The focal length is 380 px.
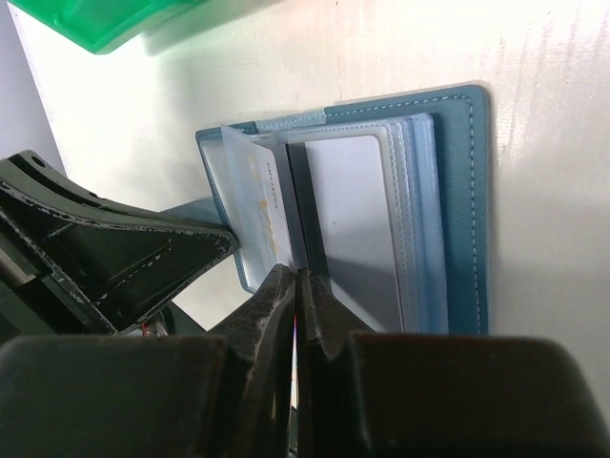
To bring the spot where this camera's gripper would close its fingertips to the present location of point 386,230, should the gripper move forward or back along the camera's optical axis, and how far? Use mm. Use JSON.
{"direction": "back", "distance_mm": 25}

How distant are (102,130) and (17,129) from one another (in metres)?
0.326

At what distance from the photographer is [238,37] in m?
0.167

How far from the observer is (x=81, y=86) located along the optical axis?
1.202ft

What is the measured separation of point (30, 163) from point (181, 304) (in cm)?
20.9

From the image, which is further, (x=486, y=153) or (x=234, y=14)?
(x=234, y=14)

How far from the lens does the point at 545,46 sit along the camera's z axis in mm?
87

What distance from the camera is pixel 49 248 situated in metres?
0.174

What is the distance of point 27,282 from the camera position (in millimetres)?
170

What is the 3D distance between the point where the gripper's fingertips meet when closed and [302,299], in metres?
0.047

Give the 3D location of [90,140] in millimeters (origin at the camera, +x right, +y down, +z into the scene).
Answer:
(-235, -94, 410)

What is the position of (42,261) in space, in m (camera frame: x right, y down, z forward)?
(-0.121, 0.017, 0.172)

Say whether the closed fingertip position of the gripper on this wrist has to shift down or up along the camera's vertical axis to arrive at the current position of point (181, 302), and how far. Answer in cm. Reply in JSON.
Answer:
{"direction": "down", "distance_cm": 5.6}

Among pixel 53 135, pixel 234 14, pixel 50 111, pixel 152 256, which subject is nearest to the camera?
pixel 234 14

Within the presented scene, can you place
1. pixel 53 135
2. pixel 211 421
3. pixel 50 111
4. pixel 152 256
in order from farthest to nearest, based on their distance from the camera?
pixel 53 135, pixel 50 111, pixel 152 256, pixel 211 421

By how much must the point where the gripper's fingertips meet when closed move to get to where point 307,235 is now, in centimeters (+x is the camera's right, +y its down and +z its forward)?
(0.4, -1.5, 0.3)

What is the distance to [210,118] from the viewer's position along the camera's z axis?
0.683 feet

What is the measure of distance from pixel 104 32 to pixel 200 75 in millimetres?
52

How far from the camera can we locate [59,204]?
176 mm

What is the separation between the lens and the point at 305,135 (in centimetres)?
14.0

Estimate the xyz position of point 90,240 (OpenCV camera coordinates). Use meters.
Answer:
(-0.106, 0.007, 0.185)

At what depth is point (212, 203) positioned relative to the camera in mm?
230

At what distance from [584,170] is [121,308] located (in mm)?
205

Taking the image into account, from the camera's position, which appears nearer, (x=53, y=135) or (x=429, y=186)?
(x=429, y=186)

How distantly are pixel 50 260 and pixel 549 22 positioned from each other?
0.674 feet

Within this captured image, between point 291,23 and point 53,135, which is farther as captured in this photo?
point 53,135

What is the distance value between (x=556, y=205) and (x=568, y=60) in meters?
0.035
